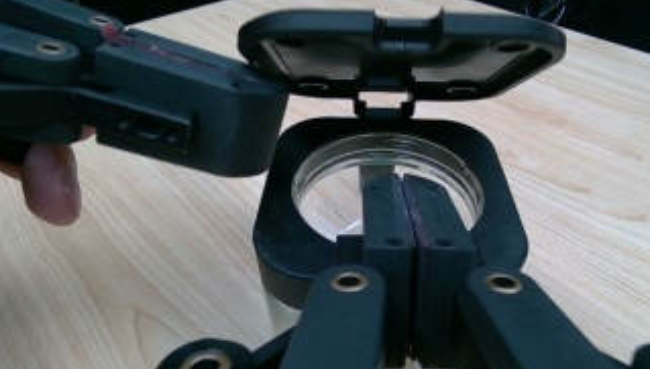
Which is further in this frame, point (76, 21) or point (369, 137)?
point (369, 137)

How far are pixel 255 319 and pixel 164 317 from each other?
4.0 cm

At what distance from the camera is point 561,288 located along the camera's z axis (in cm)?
19.6

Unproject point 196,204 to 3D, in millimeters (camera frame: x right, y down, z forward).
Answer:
(-70, 11, 251)

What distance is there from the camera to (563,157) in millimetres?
271

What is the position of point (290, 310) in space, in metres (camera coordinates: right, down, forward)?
(-0.008, 0.029, 0.103)

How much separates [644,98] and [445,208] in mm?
335

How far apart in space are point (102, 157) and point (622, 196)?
31.4cm

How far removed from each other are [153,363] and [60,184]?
0.087 metres

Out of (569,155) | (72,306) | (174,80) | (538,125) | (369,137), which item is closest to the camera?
(174,80)

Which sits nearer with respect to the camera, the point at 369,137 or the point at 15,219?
the point at 369,137

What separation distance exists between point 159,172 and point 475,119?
8.35 inches

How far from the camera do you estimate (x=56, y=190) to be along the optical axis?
5.04 inches

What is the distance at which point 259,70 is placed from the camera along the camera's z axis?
11.2 centimetres

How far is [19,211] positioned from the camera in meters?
0.253

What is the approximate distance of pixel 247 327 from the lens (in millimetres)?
190

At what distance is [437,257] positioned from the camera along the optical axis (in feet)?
0.243

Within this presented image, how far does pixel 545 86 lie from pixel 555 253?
184mm

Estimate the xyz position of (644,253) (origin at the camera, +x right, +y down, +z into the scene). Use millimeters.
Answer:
(162, 35, 209)

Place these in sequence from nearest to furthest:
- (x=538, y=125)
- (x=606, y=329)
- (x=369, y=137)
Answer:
(x=369, y=137), (x=606, y=329), (x=538, y=125)

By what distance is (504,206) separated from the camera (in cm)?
12.0

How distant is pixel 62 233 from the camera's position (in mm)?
238

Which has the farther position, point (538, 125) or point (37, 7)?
point (538, 125)
